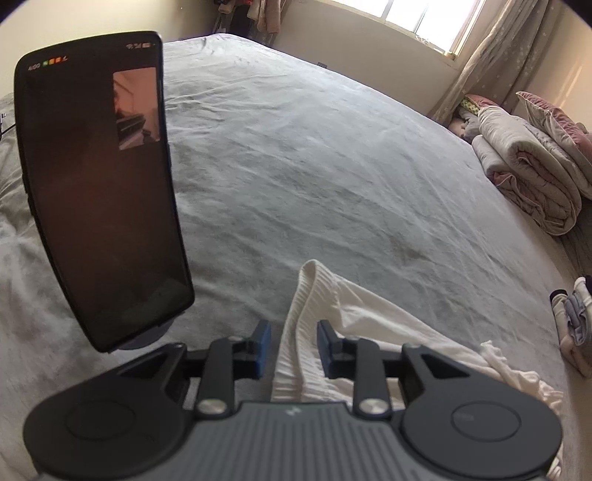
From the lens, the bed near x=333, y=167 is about 42.2 cm away.
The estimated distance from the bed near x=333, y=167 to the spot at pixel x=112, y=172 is 36.7 cm.
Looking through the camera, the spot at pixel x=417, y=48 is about 161.3 cm away.
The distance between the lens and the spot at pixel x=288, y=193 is 33.7 cm.
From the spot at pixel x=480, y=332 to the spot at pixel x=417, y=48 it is 240.5 cm.
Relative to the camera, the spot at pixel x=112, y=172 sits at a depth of 10.6 cm.
